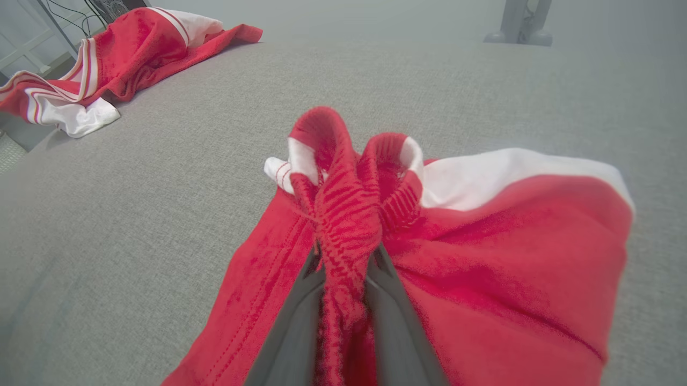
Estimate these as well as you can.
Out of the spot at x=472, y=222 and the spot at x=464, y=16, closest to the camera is the spot at x=472, y=222.
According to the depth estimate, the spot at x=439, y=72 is 23.1cm from the camera.
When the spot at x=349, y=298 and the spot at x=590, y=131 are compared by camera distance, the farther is the spot at x=590, y=131.
